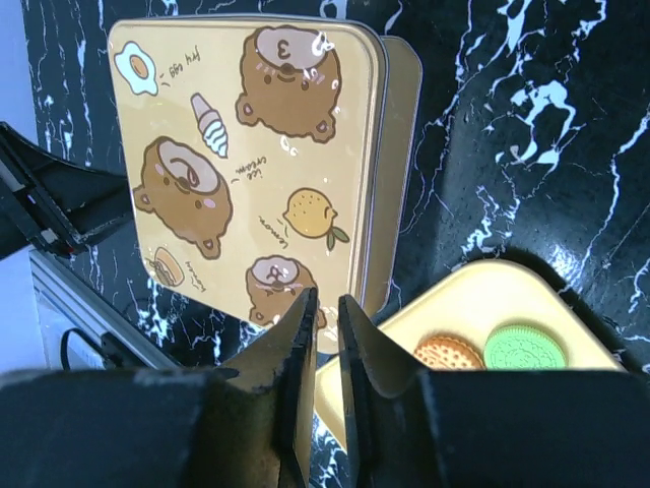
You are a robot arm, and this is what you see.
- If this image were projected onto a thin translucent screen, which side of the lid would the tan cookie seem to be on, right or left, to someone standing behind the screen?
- left
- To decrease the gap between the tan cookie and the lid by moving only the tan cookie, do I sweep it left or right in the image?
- left
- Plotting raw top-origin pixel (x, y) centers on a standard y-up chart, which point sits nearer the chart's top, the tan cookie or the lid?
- the tan cookie
